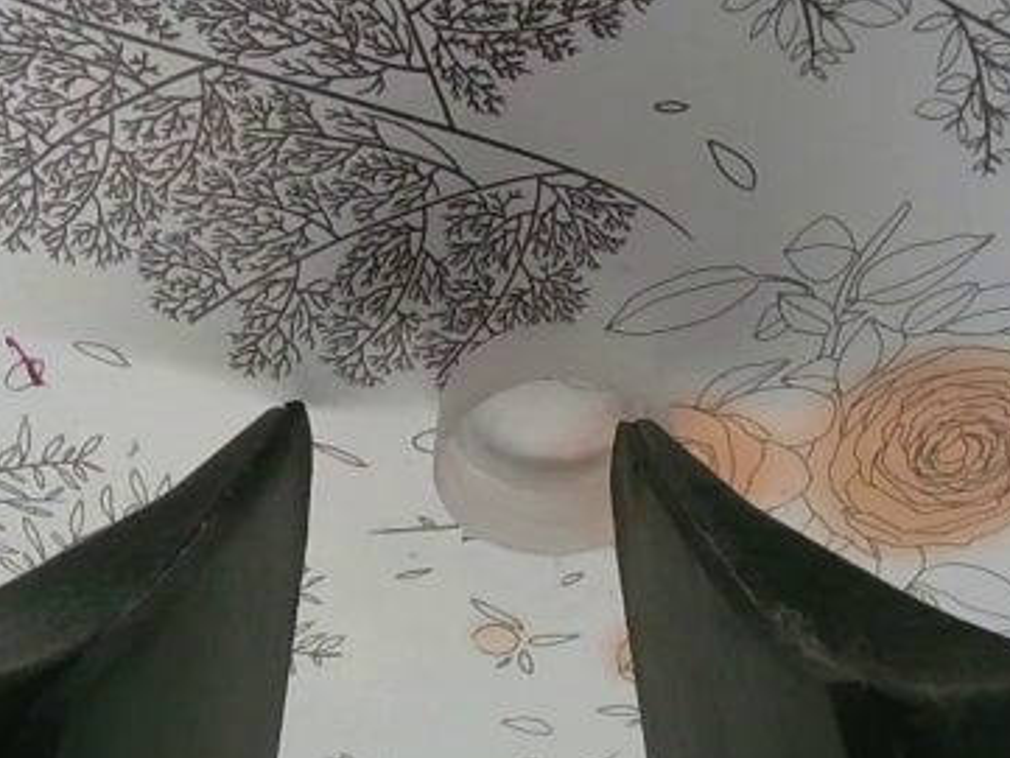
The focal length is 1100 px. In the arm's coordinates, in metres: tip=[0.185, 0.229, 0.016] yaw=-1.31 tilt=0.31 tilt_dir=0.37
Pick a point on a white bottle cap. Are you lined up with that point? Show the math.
White bottle cap: at (532, 409)
Going straight down, the gripper lands at: (462, 399)
Offset right in the picture ≈ 0.010 m
Offset up in the picture ≈ -0.002 m
Picture right, in the arm's axes = (cos(yaw), sin(yaw)) = (cos(-1.31), sin(-1.31)) = (0.258, -0.966)
Picture up, in the arm's axes = (-sin(yaw), cos(yaw)) = (0.966, 0.258)
Move = offset right · picture right + offset up · picture up = 0.010 · (0.258, -0.966) + (-0.002) · (0.966, 0.258) = (0.001, -0.010) m
New position = tip + move = (0.185, 0.229) + (0.001, -0.010) = (0.186, 0.219) m
Distance to move = √(0.001² + (-0.010)²) = 0.010 m
Lined up (within 0.02 m)? 0.010 < 0.02, so yes
